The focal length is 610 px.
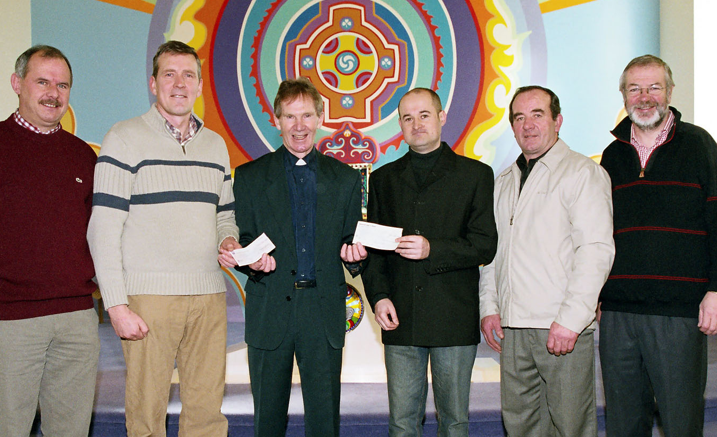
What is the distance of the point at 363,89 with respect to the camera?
5991 millimetres

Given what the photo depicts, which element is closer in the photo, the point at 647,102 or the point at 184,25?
the point at 647,102

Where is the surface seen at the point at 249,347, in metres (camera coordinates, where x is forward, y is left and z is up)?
(2.30, 0.42, -0.49)

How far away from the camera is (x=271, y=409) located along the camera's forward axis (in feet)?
7.29

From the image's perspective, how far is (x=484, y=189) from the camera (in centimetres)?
240

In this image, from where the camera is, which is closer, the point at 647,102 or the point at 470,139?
the point at 647,102

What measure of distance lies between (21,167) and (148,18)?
169 inches

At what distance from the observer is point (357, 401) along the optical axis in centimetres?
349

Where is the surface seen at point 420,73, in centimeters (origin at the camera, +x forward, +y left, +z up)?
(602, -61, 142)

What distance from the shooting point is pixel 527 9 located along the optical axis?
6.06m

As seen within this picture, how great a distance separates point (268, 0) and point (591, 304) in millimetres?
4824

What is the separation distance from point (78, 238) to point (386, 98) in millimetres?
4228

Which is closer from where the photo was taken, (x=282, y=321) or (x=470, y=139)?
(x=282, y=321)

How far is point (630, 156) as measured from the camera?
243cm

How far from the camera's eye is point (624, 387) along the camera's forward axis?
7.60 feet

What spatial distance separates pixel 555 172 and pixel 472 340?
0.72 metres

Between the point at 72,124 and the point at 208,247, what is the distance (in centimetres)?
431

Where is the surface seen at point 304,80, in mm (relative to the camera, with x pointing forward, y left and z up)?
(2313, 207, 522)

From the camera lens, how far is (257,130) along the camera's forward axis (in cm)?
595

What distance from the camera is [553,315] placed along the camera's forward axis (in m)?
2.30

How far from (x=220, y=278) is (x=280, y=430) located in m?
0.61
